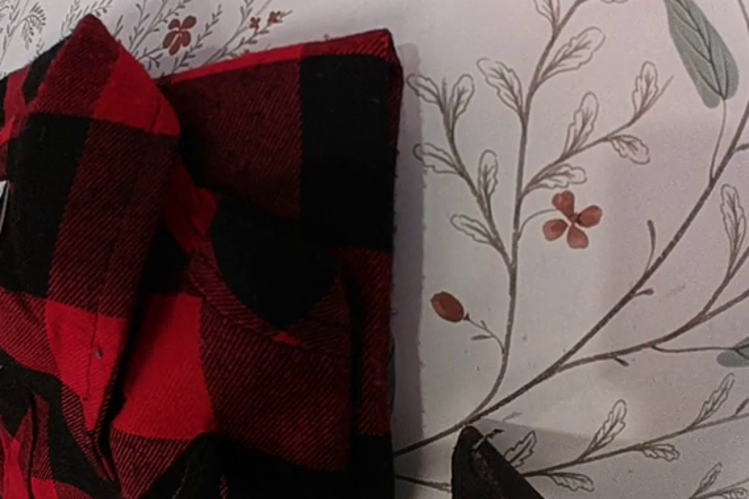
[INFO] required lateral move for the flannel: Left
